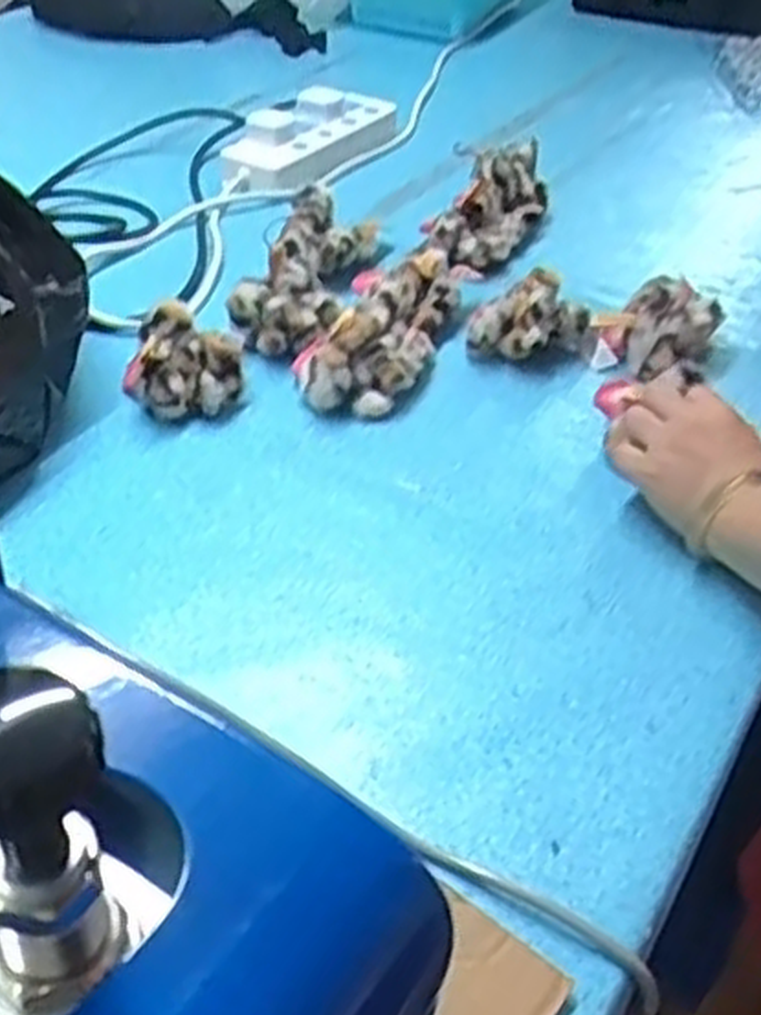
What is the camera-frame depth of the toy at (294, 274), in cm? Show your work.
Opposite edges: (365, 223), (270, 360)
Physical size across the view ≈ 13.7 cm
Apparent size = sqrt((365 - 270)^2 + (360 - 223)^2) = 167 px
Focal length ≈ 1080 px
Distance from the camera = focal length * physical size / apparent size = 1080 * 13.7 / 167 = 88.6 cm
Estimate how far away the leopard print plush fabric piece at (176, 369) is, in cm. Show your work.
Opposite edges: (173, 300), (173, 424)
Physical size across the view ≈ 8.8 cm
Apparent size = 424 - 300 = 124 px
Distance from the camera = focal length * physical size / apparent size = 1080 * 8.8 / 124 = 76.6 cm
